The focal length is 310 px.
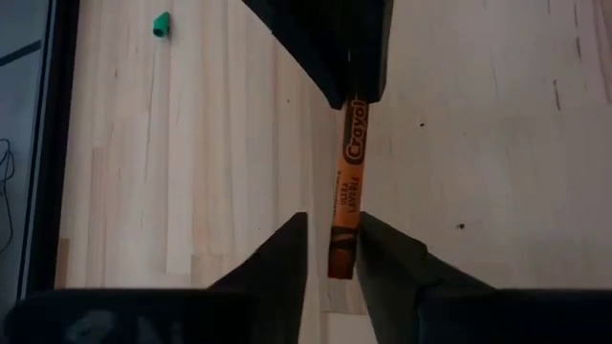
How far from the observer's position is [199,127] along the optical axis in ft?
0.722

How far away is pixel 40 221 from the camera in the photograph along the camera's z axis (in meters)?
0.263

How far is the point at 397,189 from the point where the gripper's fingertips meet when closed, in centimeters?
6.1

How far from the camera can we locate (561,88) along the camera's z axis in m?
0.134

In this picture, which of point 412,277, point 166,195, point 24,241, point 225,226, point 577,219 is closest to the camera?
point 412,277

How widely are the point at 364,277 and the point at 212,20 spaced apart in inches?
8.61

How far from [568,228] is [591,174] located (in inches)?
0.96

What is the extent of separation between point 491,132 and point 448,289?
11.3 centimetres

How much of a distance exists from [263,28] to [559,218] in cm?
19.6

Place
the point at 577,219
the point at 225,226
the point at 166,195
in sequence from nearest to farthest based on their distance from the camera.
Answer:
1. the point at 577,219
2. the point at 225,226
3. the point at 166,195

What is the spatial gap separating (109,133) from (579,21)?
31.7 cm

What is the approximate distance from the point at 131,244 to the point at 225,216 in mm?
91

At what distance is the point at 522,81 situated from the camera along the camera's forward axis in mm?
141

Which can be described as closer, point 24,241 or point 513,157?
point 513,157

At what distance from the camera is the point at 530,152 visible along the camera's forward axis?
0.136 m

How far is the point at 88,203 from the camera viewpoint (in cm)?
26.2

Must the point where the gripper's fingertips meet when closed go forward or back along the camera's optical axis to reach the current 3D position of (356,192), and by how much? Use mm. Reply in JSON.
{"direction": "back", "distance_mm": 17}

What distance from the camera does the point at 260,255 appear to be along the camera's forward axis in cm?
7.1

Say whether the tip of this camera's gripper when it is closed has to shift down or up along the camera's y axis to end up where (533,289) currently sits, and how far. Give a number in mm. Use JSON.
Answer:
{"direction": "down", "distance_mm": 29}

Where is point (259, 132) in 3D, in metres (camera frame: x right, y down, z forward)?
(-0.031, -0.027, 0.198)

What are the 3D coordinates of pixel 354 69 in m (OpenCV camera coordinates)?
(0.013, -0.030, 0.089)

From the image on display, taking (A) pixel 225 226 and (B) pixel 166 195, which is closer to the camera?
(A) pixel 225 226

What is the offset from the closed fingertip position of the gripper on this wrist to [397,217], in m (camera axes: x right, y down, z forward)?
(0.035, 0.002, 0.046)

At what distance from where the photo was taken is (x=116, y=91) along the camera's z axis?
26.7 cm

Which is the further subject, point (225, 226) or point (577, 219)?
point (225, 226)

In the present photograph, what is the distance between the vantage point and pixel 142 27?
0.866 ft

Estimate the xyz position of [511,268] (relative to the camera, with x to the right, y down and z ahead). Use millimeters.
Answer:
(88, 41, 133)
